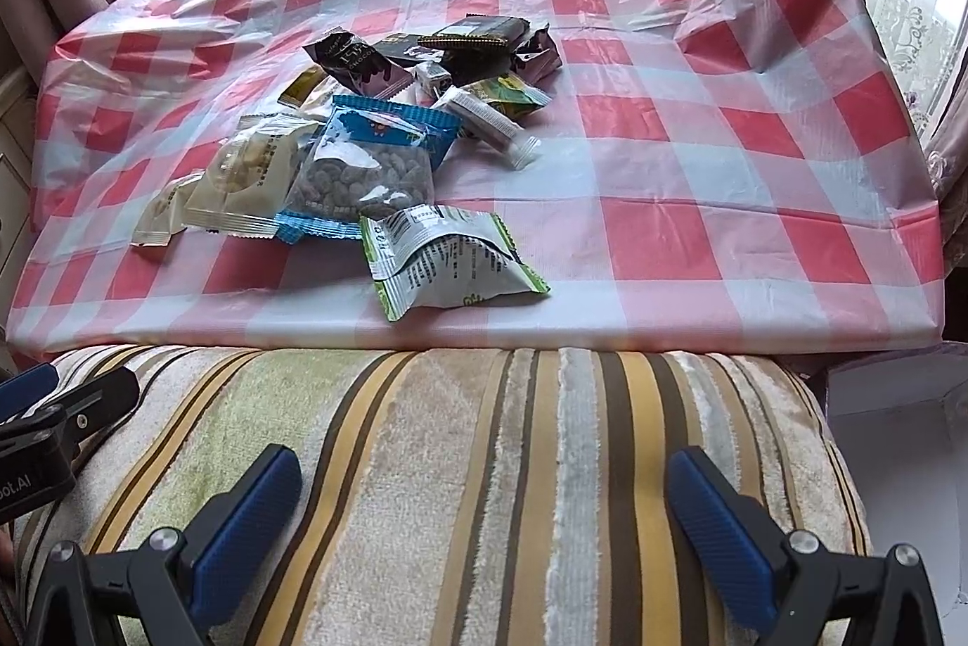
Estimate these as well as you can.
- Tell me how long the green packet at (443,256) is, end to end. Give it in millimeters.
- 65 mm
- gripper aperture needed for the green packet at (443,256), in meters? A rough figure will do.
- 0.04 m
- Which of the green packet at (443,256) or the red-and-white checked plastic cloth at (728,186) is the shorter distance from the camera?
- The green packet
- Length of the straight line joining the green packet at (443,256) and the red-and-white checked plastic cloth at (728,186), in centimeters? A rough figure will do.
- 18 cm
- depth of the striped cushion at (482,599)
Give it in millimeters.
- 79 mm
